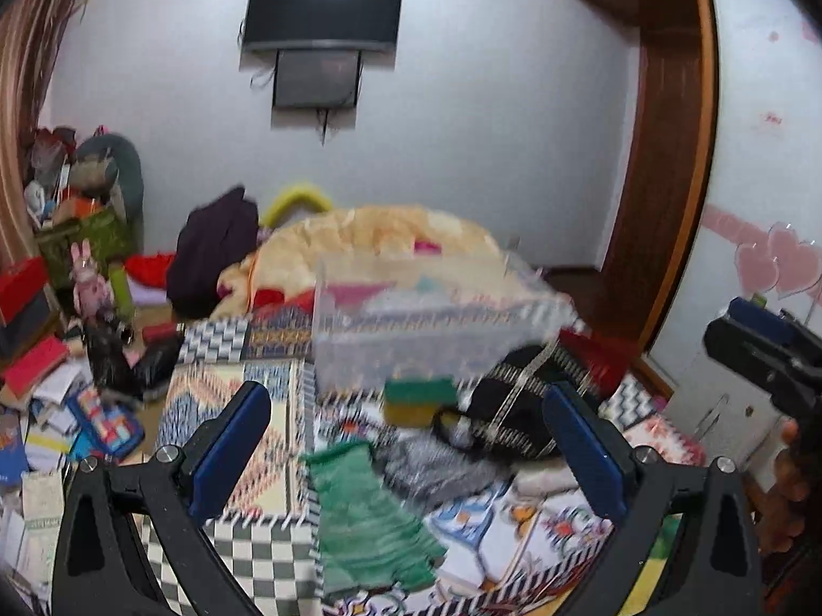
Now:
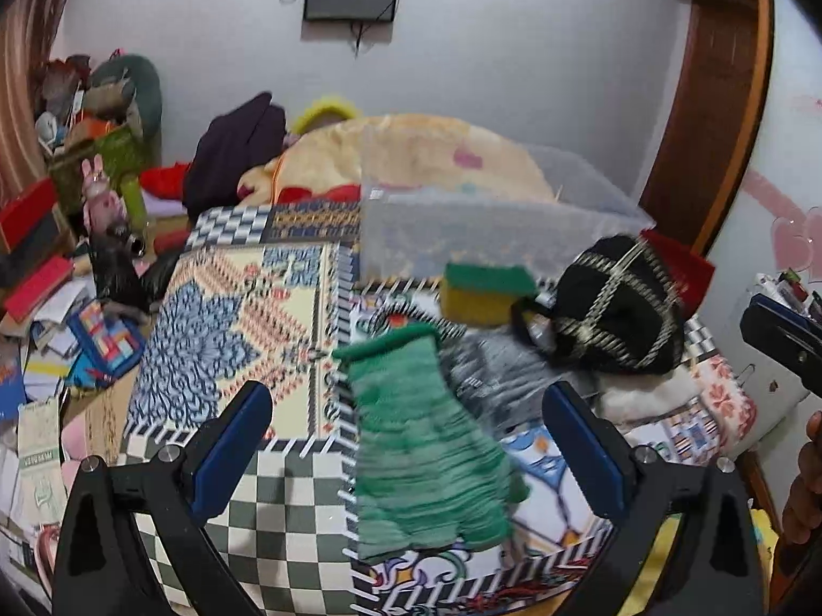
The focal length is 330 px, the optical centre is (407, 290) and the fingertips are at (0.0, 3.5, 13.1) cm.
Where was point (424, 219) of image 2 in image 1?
[372, 343]
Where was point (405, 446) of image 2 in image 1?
[349, 520]
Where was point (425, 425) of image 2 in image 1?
[362, 506]
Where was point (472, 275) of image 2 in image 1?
[403, 391]
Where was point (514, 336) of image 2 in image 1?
[437, 437]
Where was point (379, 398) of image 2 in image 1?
[331, 488]
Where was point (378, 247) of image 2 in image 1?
[334, 366]
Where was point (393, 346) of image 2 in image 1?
[339, 453]
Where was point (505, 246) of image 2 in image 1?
[444, 352]
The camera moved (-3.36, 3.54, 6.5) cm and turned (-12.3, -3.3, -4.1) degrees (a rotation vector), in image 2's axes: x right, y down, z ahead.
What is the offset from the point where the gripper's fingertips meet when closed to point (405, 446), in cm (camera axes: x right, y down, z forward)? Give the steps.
Same point in image 1: (349, 520)
Lens distortion: too large to triangulate
Depth ≈ 13.1 cm
Right of the camera ≈ -0.1 cm
Down from the camera ≈ 6.7 cm
Offset = (right, down, depth) − fingertips = (-0.1, 6.7, 13.1) − (0.0, 3.5, 13.1) = (-0.1, 3.2, 0.0) cm
Between the fingers? no
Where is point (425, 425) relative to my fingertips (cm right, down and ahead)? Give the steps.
Same point in image 1: (362, 506)
Lens distortion: too large to triangulate
Depth ≈ 13.6 cm
Right of the camera ≈ 0.8 cm
Down from the camera ≈ 5.9 cm
Offset = (right, down, depth) − fingertips = (0.8, 5.9, 13.6) − (0.0, 3.5, 13.1) = (0.8, 2.4, 0.5) cm
Between the fingers? no
